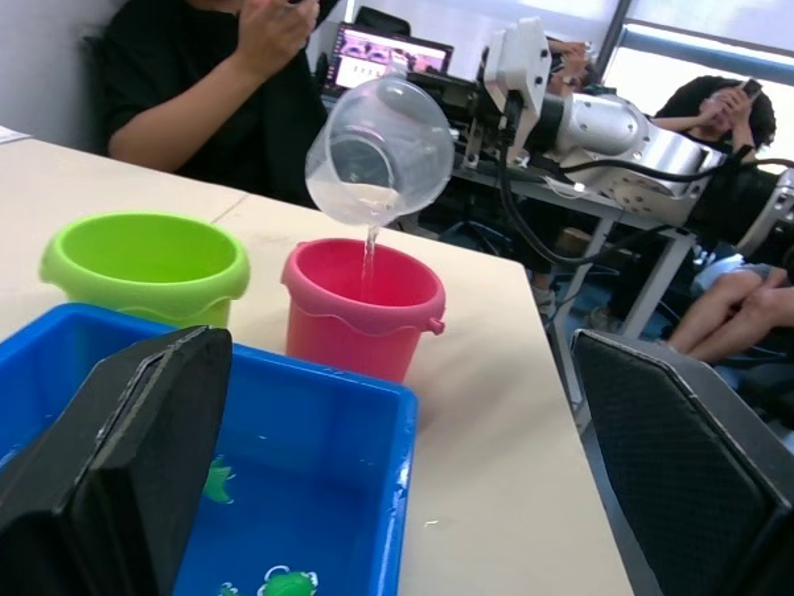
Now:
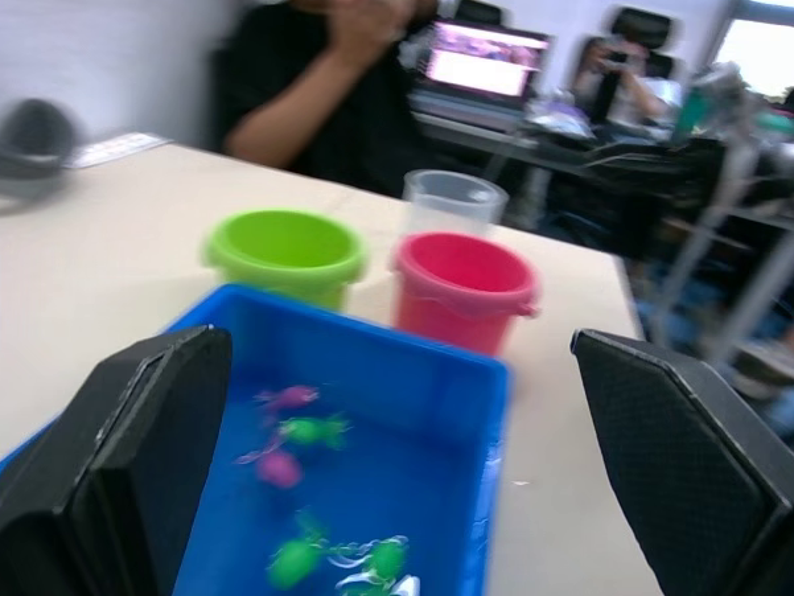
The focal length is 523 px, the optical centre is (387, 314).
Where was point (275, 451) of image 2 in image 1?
hidden
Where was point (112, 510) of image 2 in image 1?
on the gripper
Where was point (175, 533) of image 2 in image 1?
on the gripper
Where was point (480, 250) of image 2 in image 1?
[384, 258]
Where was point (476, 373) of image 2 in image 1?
[378, 402]
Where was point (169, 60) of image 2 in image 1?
[30, 44]
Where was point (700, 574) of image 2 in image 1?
on the gripper
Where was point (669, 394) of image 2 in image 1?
on the gripper
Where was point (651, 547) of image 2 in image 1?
on the gripper
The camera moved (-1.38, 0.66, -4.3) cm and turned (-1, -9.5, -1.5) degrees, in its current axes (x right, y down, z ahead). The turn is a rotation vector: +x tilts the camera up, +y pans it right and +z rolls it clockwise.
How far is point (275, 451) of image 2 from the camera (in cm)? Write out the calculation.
In image 1: hidden, so can't triangulate
Estimated depth ≈ 30.2 cm
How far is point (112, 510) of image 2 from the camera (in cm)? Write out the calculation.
In image 1: it moves with the camera, so can't triangulate
Estimated depth ≈ 5.7 cm
